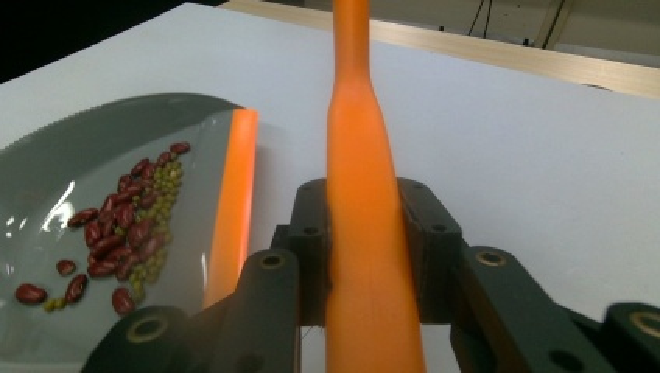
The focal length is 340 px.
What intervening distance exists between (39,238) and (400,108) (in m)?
0.262

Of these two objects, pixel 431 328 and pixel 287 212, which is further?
pixel 287 212

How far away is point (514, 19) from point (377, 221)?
1.422 meters

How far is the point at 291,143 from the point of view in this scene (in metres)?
0.264

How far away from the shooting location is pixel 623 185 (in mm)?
211

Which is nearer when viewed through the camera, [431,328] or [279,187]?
[431,328]

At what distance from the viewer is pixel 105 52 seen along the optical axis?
16.38 inches

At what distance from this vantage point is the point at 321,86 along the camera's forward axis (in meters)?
0.320

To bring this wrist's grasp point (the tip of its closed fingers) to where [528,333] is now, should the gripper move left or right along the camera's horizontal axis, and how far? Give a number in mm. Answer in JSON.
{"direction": "right", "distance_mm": 21}

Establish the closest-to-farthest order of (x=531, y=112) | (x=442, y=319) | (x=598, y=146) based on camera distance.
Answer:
(x=442, y=319)
(x=598, y=146)
(x=531, y=112)

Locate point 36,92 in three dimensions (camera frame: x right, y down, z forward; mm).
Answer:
(-311, -101, 357)

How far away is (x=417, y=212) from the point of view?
8.7 cm

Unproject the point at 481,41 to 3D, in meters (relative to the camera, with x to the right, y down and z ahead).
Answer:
(0.184, -0.176, 0.403)

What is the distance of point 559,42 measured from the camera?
1.195m

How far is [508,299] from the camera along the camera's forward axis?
0.058 metres

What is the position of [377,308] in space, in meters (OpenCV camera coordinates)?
(0.011, 0.028, 0.077)

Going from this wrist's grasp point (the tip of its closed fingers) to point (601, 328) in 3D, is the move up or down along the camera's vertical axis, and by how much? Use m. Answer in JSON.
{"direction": "down", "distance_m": 0.017}

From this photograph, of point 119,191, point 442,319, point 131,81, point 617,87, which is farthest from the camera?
point 131,81

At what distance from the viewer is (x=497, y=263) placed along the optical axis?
7.0 cm

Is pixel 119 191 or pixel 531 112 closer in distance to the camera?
pixel 119 191

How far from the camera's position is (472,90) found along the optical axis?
0.968 ft

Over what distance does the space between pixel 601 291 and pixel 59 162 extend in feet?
1.058

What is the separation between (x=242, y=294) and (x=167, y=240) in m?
0.135

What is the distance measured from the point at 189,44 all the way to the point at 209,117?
0.216 metres

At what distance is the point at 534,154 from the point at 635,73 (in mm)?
204

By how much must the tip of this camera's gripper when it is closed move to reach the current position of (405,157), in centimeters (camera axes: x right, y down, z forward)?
(4.6, -2.9, 13.1)

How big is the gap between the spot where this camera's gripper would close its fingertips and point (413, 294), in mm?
38
